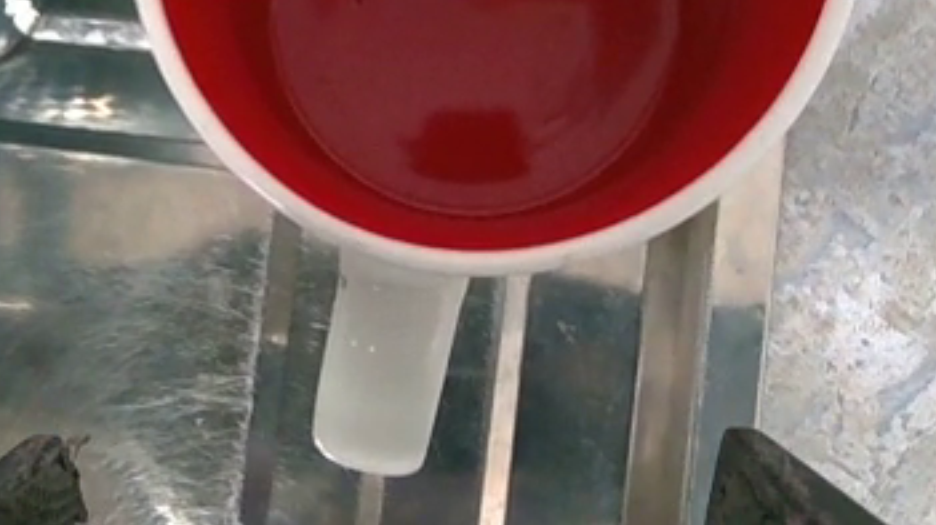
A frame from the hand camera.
Prompt: Would you say the tray @ (124, 350) is to the left of my fingertips? Yes or no?
Response: Yes

Prompt: After a forward step of 6.7 in, would the gripper's fingertips sit beyond the tray @ (124, 350)? Yes or no?
Response: Yes

